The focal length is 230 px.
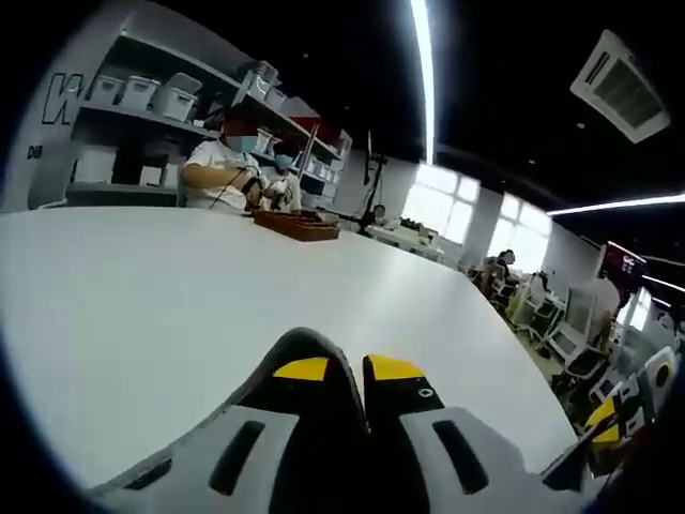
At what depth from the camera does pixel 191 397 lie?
4.50 inches

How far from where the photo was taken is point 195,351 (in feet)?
0.528

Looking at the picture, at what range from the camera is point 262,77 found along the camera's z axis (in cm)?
173.6

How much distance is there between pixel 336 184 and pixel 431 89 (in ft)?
9.210

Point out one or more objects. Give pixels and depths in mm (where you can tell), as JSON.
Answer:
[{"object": "white table", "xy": [161, 311], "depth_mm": 185}, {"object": "brown tray", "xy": [297, 224]}, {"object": "towel", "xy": [311, 341]}]

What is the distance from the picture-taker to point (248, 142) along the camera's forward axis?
1032 mm

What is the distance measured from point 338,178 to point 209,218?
399.0 centimetres

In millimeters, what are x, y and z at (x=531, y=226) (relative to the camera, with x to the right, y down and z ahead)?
(4713, -775, 4323)

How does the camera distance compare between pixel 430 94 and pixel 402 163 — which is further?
pixel 402 163

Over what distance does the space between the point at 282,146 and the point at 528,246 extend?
5.862m

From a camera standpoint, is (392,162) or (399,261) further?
(392,162)

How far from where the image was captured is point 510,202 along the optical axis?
4.552 meters

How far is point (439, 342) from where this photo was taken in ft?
1.125

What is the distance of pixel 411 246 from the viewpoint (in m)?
2.616

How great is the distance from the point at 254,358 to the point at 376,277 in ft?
1.520

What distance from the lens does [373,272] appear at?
26.00 inches

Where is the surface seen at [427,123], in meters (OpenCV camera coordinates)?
(1.222, -2.010, 2.841)
